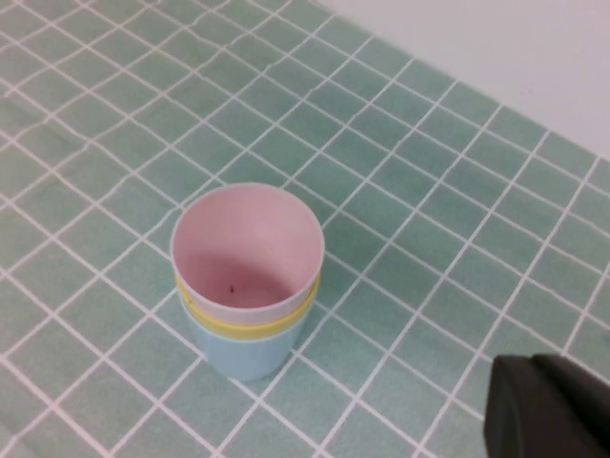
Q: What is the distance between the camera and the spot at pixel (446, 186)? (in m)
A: Its depth is about 0.505 metres.
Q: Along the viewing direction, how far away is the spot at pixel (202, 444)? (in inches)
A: 14.3 inches or so.
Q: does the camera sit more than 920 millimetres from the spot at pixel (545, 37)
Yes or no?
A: No
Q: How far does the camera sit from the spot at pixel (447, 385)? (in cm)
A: Roughly 40.2 centimetres.
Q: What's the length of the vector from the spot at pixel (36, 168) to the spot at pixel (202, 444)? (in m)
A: Close to 0.260 metres.
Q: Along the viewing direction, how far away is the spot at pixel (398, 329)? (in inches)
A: I'd estimate 16.6 inches.
